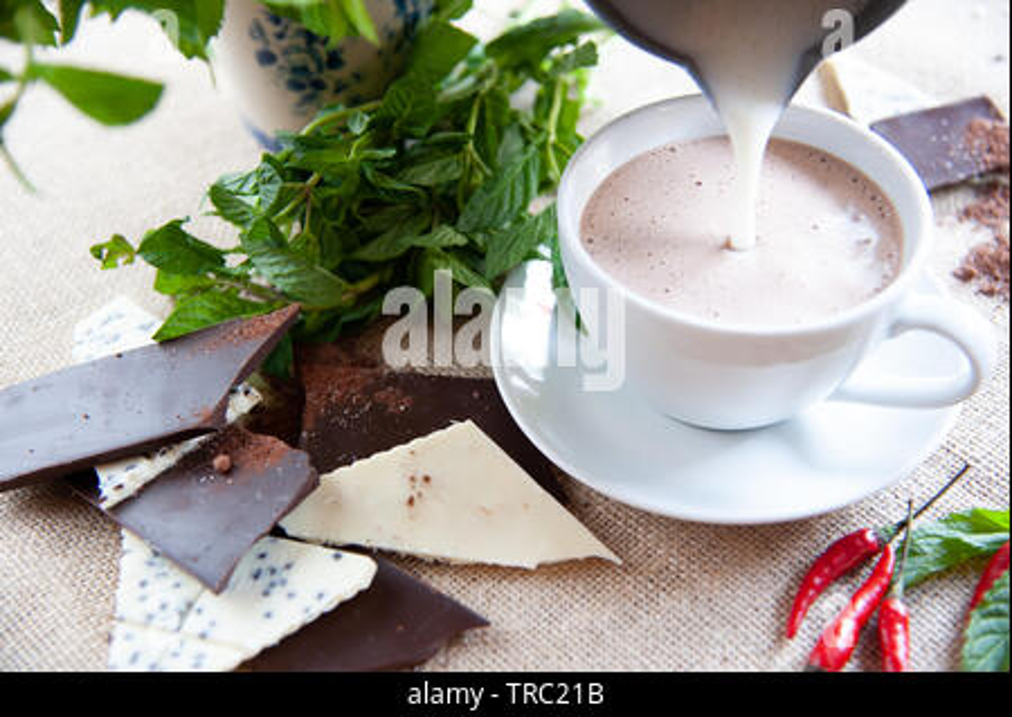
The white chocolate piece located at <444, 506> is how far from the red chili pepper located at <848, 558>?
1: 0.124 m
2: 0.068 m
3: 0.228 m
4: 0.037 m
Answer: 1
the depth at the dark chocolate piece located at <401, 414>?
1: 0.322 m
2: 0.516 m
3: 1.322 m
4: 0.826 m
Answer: 2
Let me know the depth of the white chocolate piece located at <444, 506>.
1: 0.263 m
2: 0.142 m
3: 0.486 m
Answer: 3
